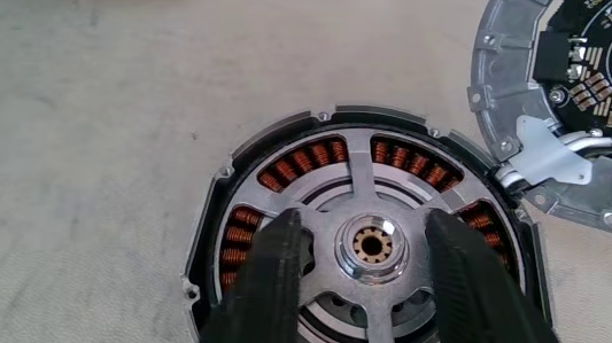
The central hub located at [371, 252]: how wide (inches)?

0.6 inches

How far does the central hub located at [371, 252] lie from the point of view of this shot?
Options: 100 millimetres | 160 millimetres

100 millimetres

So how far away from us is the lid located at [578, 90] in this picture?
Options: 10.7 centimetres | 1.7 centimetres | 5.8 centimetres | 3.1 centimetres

10.7 centimetres

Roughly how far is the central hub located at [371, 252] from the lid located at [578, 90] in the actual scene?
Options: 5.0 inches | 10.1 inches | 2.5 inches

2.5 inches

